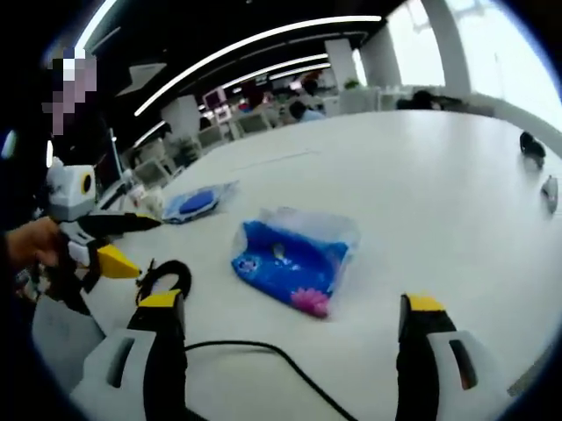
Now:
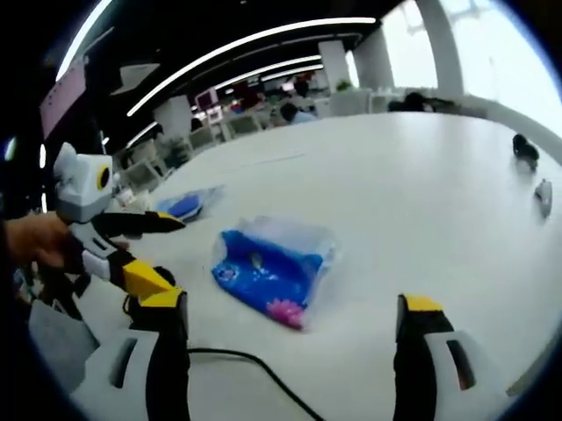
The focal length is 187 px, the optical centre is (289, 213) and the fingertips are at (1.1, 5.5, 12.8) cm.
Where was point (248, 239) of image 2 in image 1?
[272, 230]
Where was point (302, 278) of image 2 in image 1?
[326, 267]
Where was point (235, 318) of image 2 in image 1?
[256, 309]
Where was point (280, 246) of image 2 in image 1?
[304, 236]
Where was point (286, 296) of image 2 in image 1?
[310, 285]
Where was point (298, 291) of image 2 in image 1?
[322, 280]
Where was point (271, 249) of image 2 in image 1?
[296, 239]
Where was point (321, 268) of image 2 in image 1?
[346, 256]
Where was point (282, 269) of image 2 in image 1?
[305, 259]
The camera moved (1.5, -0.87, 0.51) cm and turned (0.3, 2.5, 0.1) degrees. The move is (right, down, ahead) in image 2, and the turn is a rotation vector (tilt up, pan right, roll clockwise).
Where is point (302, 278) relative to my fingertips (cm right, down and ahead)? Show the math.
Match in image 1: (326, 267)
Lens distortion: small
Without the rotation = (326, 267) rotated by (-0.3, -2.5, -0.1) degrees = (318, 268)
Parallax in x = 318 - 302 = 16 px
Pixels from centre = 318 - 289 = 29 px
Depth = (focal length * move right - pixels from centre * move ahead) / parallax = (187 * 1.5 - 29 * 0.51) / 16 = (280.5 - 14.79) / 16 = 265.71 / 16 = 16.6 cm
Right of the camera: about 1.2 cm
Down from the camera: about 6.0 cm
Offset = (right, down, depth) - fingertips = (1.2, 6.0, 16.6) - (1.1, 5.5, 12.8) = (0.1, 0.5, 3.8) cm
Between the fingers? no
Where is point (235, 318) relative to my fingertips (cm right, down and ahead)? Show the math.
Match in image 1: (256, 309)
Lens distortion: too large to triangulate
Depth by eye: about 16.4 cm
Right of the camera: about -5.5 cm
Down from the camera: about 10.8 cm
Offset = (right, down, depth) - fingertips = (-5.5, 10.8, 16.4) - (1.1, 5.5, 12.8) = (-6.6, 5.3, 3.6) cm
Between the fingers? no
